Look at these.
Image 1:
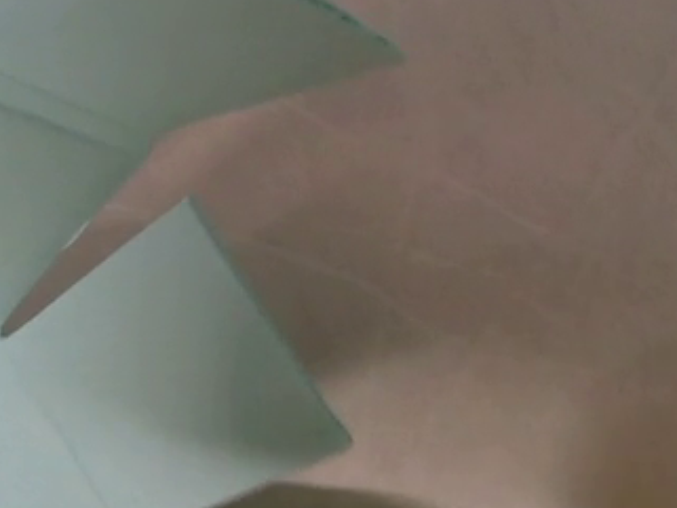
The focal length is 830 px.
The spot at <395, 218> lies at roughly one hundred ten millimetres from the camera.
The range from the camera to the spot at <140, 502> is one hundred fifteen millimetres.
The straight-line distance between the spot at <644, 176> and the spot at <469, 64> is twenty-four millimetres.
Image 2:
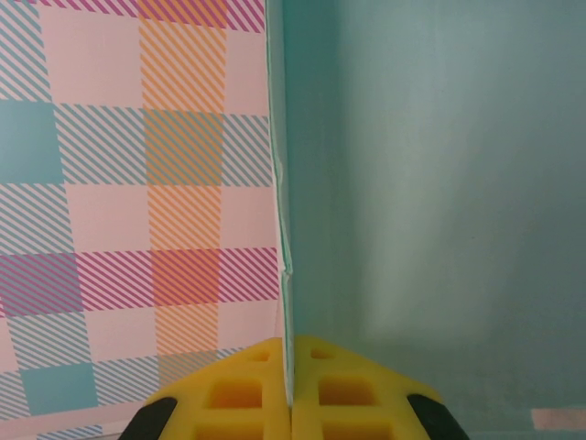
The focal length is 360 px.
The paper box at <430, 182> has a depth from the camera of one hundred twenty-one millimetres.
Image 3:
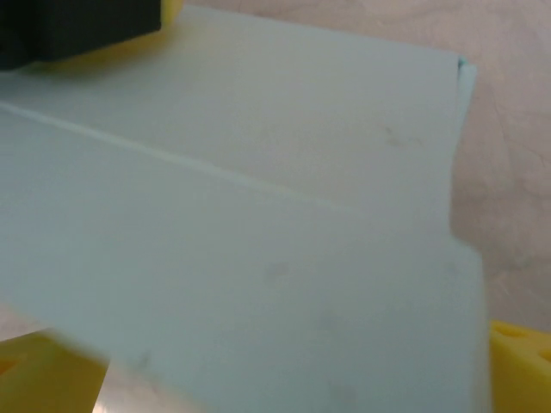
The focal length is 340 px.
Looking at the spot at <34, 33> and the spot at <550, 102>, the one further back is the spot at <550, 102>.
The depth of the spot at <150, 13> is one hundred three millimetres.
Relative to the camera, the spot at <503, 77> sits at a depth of one hundred sixty-five millimetres.
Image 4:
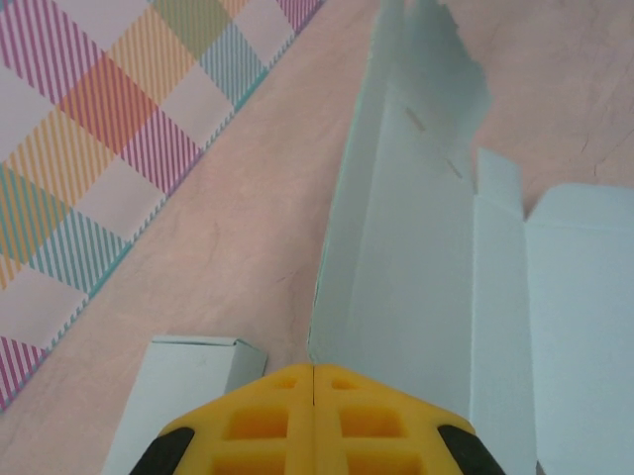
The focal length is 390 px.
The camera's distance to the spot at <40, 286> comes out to four hundred eighty-eight millimetres.
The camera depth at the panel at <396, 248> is one hundred sixty-one millimetres.
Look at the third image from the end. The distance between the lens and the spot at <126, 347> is five hundred six millimetres.
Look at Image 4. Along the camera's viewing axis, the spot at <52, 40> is four hundred twenty-nine millimetres out.
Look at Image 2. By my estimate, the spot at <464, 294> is one hundred sixteen millimetres from the camera.
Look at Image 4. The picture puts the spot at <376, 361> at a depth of one hundred thirty-seven millimetres.
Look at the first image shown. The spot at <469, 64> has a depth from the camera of one hundred two millimetres.
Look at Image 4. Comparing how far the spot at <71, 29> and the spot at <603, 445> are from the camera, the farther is the spot at <71, 29>.
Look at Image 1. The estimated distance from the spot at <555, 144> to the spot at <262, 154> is forty millimetres.
